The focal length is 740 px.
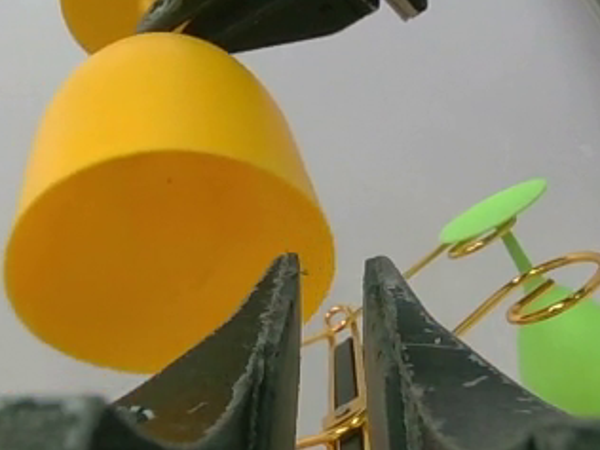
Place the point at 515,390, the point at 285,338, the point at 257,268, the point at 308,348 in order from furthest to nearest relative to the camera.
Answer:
the point at 308,348 → the point at 257,268 → the point at 285,338 → the point at 515,390

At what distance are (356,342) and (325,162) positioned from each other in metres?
0.28

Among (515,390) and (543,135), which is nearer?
(515,390)

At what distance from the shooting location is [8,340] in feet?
1.90

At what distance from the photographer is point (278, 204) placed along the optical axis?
0.19m

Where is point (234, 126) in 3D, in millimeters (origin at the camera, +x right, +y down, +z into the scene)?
(-17, -27, 199)

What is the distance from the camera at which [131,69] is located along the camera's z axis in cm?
21.2

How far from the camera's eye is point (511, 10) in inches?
28.35

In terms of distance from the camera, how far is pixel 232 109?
0.676ft

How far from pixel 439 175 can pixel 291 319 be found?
1.931ft

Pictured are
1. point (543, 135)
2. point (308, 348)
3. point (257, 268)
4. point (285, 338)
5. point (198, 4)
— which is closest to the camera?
point (285, 338)

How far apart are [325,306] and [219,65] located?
0.44 meters

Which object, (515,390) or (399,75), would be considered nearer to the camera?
(515,390)

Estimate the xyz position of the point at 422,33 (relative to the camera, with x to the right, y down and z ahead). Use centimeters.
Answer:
(11.6, -18.2, 69.0)

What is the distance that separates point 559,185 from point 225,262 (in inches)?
23.34

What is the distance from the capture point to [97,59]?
226 mm

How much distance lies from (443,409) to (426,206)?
0.61 m

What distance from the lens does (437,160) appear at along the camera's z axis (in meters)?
0.69

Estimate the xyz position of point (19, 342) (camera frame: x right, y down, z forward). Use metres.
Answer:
(-0.213, 0.089, 0.580)

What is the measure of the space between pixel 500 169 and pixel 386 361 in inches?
25.25

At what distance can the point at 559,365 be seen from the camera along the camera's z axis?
43.8cm

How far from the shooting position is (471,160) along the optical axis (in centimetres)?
69.7

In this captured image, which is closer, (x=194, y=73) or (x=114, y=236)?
(x=114, y=236)
